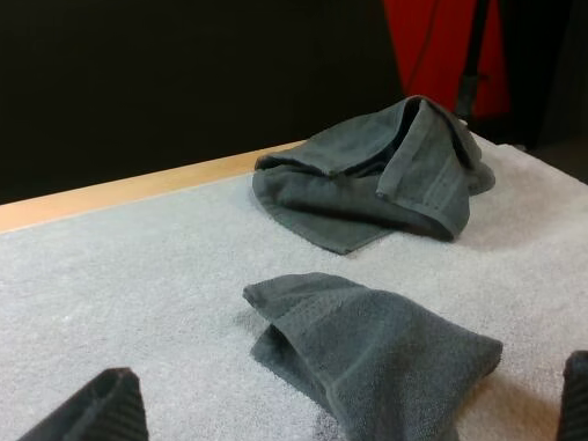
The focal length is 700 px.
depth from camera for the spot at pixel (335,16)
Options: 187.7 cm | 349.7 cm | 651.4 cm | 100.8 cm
100.8 cm
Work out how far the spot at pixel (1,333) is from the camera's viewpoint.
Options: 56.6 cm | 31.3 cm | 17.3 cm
56.6 cm
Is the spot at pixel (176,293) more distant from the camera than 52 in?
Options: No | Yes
No
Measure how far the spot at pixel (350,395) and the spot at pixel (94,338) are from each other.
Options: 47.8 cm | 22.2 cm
22.2 cm
